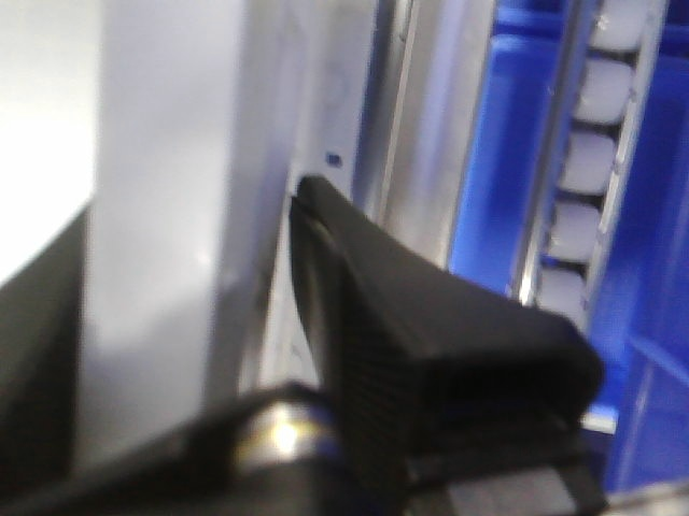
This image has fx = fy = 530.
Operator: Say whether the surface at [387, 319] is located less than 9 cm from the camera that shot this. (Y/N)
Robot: Y
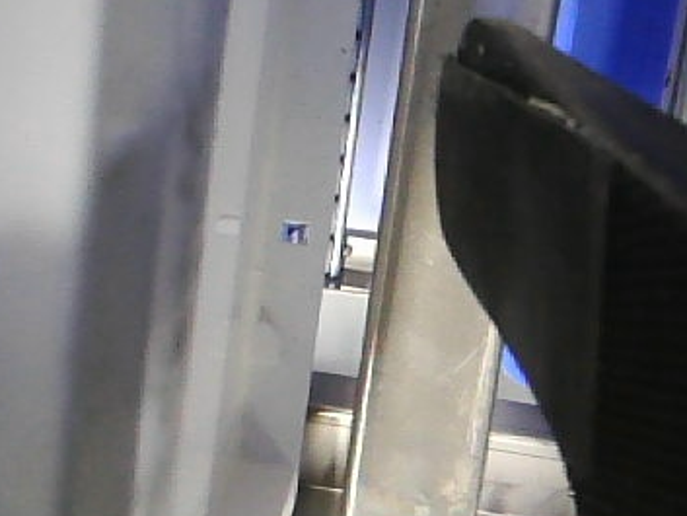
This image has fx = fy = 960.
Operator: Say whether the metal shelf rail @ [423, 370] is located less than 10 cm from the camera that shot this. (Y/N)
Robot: N
